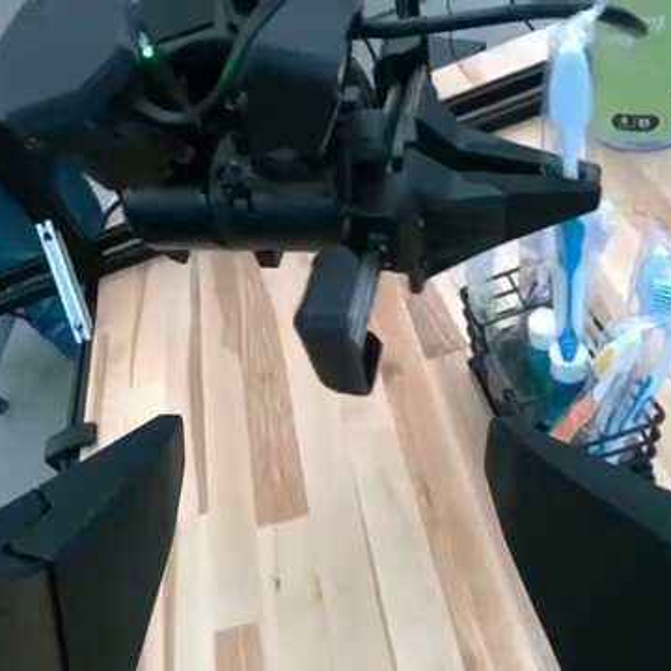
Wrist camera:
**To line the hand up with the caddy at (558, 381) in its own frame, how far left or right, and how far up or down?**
17.6 cm to the right, 11.3 cm down

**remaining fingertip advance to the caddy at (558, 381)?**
27.2 cm

